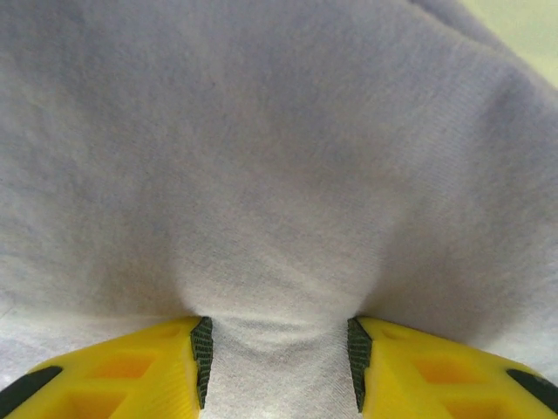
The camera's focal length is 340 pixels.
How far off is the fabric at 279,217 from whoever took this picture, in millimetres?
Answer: It's about 79 millimetres away.
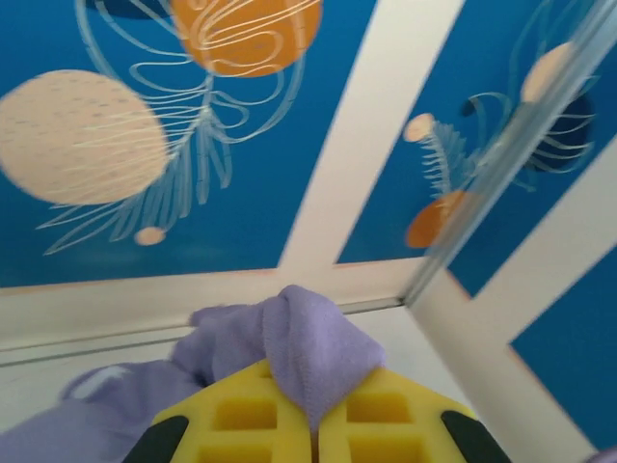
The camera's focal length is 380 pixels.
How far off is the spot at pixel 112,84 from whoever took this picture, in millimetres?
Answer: It's about 394 millimetres away.
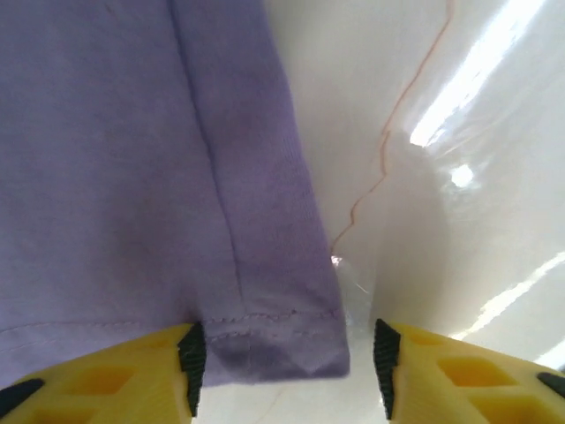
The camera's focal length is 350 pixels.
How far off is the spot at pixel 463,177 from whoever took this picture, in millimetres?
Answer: It's about 76 millimetres away.
